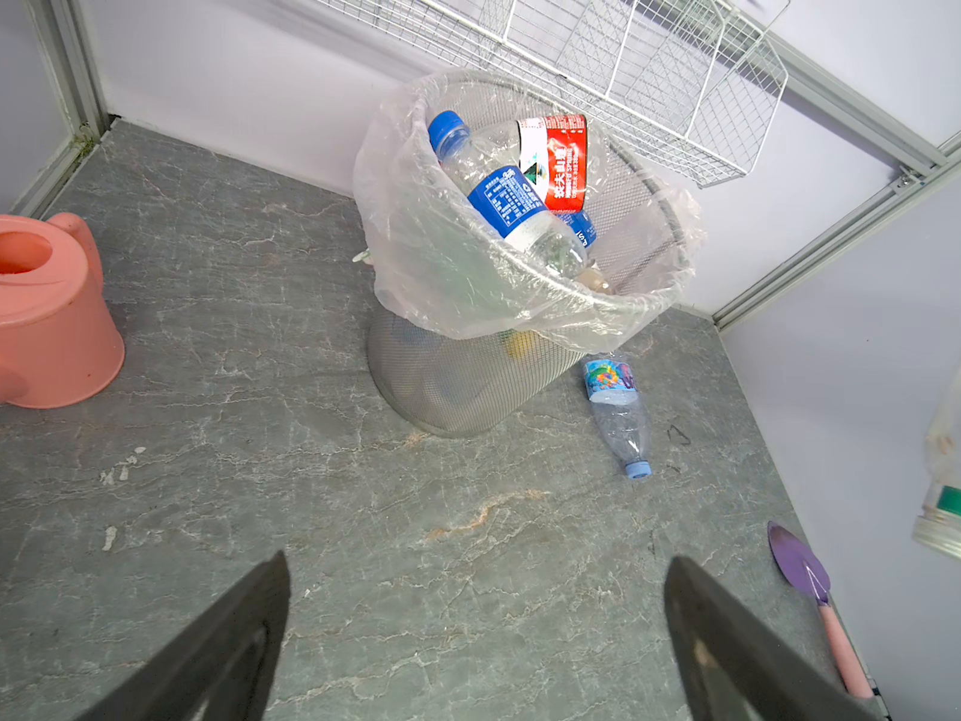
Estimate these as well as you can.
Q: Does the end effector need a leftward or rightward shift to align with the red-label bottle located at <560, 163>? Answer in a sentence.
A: Compared with the jaws, the red-label bottle located at <560, 163> is off to the right.
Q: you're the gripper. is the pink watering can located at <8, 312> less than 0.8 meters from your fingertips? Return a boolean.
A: True
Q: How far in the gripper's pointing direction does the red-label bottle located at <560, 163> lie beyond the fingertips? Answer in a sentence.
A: Only counting the approach direction, the red-label bottle located at <560, 163> is forward of the fingertip plane by 339 millimeters.
